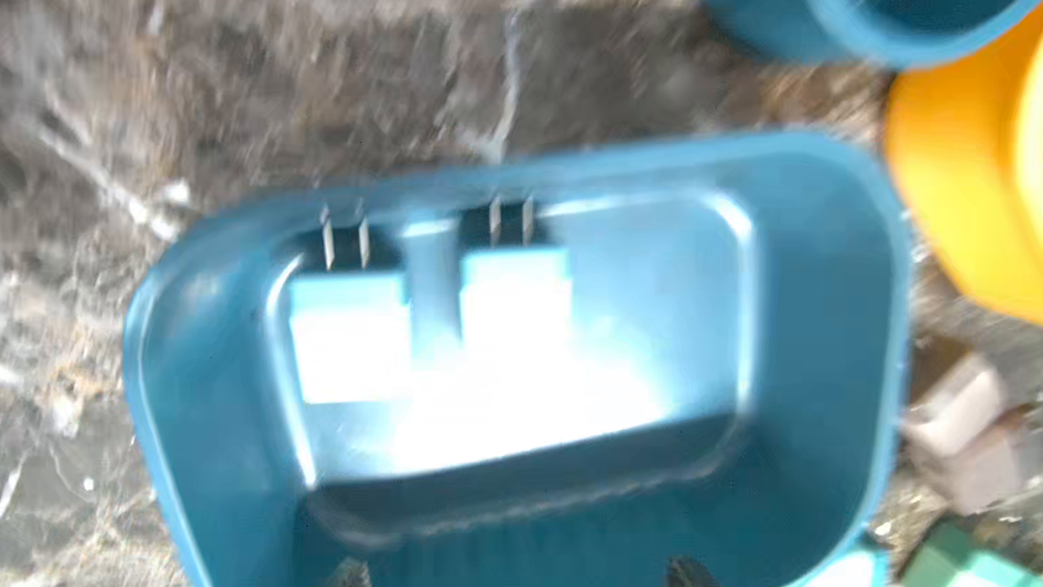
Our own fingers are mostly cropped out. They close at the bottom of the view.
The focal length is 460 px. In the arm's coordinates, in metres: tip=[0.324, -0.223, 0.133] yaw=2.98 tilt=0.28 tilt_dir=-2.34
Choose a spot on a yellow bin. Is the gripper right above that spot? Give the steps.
Yellow bin: pixel (1028, 136)
Where the gripper would land: (472, 382)
Error right in the image: about 0.170 m
Error up in the image: about 0.090 m
Image right, in the arm's axes = (cos(yaw), sin(yaw)) = (cos(2.98), sin(2.98)) = (-0.987, 0.161)
Image up, in the arm's axes = (-sin(yaw), cos(yaw)) = (-0.161, -0.987)
Move = error right * image right + error up * image up = 0.170 * (-0.987, 0.161) + 0.090 * (-0.161, -0.987) = (-0.182, -0.061) m
Goal = tip + move = (0.324, -0.223) + (-0.182, -0.061) = (0.142, -0.284) m
Distance to move = sqrt((-0.182)^2 + (-0.061)^2) = 0.192 m
Lined up (within 0.02 m)? 0.192 >= 0.02, so no
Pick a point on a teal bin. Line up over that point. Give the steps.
Teal bin: pixel (626, 319)
Where the gripper would land: (472, 382)
Error right in the image: about 0.070 m
Error up in the image: about 0.025 m
Image right, in the arm's axes = (cos(yaw), sin(yaw)) = (cos(2.98), sin(2.98)) = (-0.987, 0.161)
Image up, in the arm's axes = (-sin(yaw), cos(yaw)) = (-0.161, -0.987)
Move = error right * image right + error up * image up = 0.070 * (-0.987, 0.161) + 0.025 * (-0.161, -0.987) = (-0.073, -0.013) m
Goal = tip + move = (0.324, -0.223) + (-0.073, -0.013) = (0.251, -0.236) m
Distance to move = sqrt((-0.073)^2 + (-0.013)^2) = 0.074 m
Lined up to begin with (within 0.02 m)? 0.074 >= 0.02, so no
